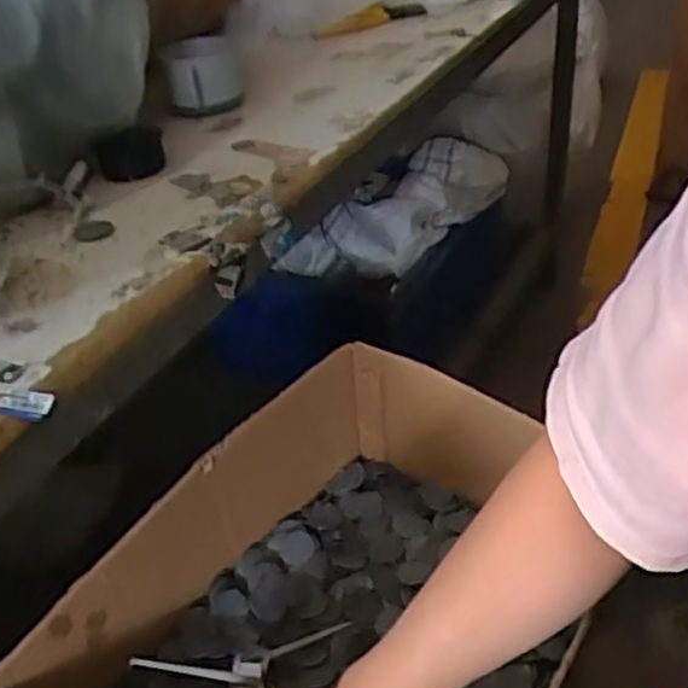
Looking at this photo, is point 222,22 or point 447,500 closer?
point 447,500

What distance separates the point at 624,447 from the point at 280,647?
430 mm

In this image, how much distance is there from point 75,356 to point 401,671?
286mm

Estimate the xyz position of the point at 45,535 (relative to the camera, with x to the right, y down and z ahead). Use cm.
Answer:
(-38.2, 24.4, 105.9)

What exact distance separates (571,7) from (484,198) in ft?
1.395

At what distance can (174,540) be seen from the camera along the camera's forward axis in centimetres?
67.5

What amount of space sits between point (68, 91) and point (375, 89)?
13.74 inches

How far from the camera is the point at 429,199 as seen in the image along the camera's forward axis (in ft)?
4.698

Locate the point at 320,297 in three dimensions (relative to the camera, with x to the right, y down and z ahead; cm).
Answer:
(-4.0, -7.9, 140.2)

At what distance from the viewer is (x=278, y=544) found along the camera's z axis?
0.746 metres

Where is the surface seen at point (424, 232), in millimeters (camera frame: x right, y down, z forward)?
(139, -194, 1430)

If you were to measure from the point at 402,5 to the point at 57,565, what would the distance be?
91.7 centimetres

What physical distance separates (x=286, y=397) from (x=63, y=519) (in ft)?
1.784

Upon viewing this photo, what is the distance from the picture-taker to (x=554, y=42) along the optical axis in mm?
1541

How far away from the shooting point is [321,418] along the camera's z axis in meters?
0.786

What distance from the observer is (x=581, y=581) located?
0.440 m

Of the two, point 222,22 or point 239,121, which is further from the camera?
point 222,22

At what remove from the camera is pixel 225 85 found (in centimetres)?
90.7

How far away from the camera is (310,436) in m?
0.796

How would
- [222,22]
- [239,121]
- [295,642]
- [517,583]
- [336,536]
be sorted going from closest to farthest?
[517,583] < [295,642] < [336,536] < [239,121] < [222,22]

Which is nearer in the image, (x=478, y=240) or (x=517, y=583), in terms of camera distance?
(x=517, y=583)

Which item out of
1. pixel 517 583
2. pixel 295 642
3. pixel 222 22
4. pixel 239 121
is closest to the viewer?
pixel 517 583

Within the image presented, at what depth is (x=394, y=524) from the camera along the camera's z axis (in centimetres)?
75.4
